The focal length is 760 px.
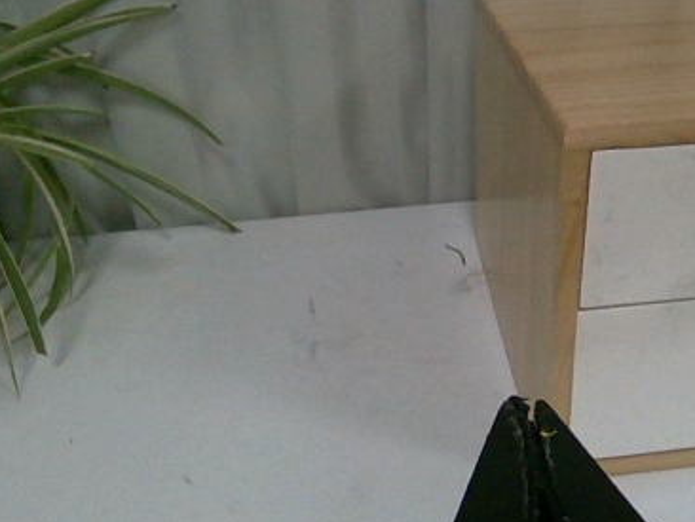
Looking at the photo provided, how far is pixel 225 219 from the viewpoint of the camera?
0.65 meters

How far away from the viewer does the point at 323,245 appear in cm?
63.2

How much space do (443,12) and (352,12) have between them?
6.9cm

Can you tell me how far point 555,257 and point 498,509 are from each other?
26.2 centimetres

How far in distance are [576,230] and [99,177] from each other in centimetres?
42.8

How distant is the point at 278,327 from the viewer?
0.55 meters

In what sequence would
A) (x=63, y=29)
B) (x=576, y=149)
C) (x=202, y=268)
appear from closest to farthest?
(x=576, y=149) < (x=63, y=29) < (x=202, y=268)

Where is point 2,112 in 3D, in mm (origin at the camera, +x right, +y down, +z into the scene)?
(-236, -103, 548)

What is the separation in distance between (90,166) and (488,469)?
1.776ft

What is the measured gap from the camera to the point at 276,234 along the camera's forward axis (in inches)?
25.73

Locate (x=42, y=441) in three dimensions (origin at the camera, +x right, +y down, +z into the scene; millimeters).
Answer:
(-177, 106, 470)

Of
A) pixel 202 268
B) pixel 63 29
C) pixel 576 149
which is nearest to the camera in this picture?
pixel 576 149

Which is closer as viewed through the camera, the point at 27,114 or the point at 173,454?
the point at 173,454

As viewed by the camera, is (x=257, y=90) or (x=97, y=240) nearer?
(x=257, y=90)

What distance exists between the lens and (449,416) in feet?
1.49

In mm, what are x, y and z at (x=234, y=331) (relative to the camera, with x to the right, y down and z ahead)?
(-77, 49, 545)

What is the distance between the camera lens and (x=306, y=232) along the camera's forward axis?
2.141 feet

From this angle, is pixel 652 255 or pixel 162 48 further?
pixel 162 48

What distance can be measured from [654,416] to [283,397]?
0.22m

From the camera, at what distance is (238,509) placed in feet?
1.35

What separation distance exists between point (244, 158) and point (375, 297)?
0.17 m

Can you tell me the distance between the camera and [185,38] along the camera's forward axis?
57.7 cm

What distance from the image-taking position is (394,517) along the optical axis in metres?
0.40
